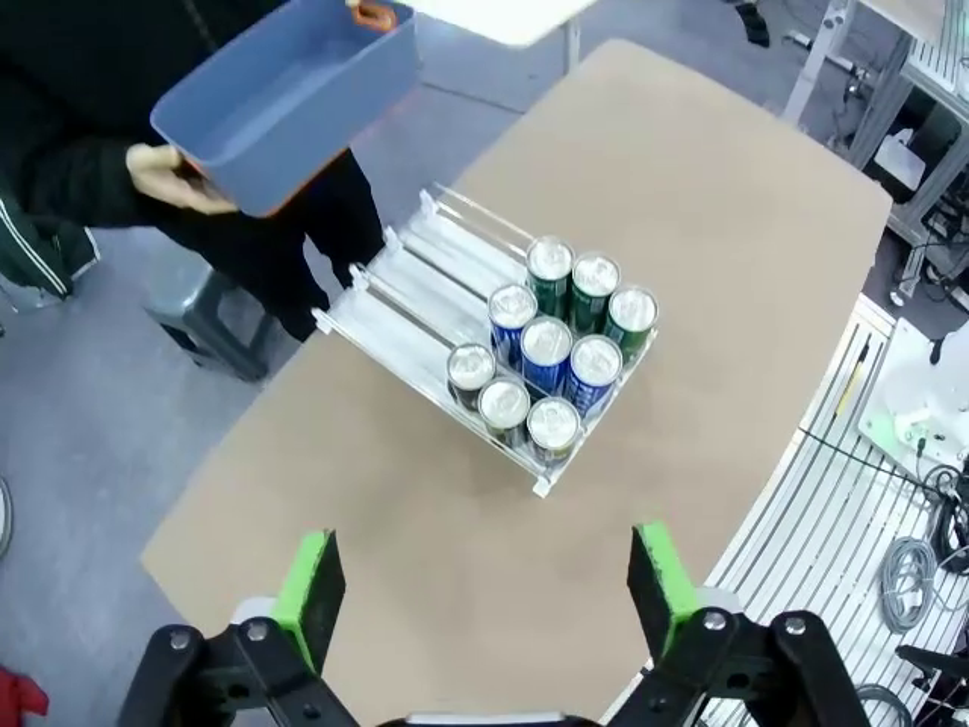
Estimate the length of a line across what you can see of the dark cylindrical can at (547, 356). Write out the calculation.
Physical size ≈ 4.5 cm
Opposite edges: (523, 356), (568, 356)
Size in the image = 568 - 523 = 45 px
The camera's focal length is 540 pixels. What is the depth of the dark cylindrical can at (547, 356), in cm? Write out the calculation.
Distance from the camera = focal length * physical size / size in the image = 540 * 4.5 / 45 = 54.0 cm
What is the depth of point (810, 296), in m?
0.682
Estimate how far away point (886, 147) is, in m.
1.485
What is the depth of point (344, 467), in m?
0.660
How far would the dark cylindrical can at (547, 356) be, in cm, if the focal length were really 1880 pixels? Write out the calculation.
Distance from the camera = focal length * physical size / size in the image = 1880 * 4.5 / 45 = 188.0 cm
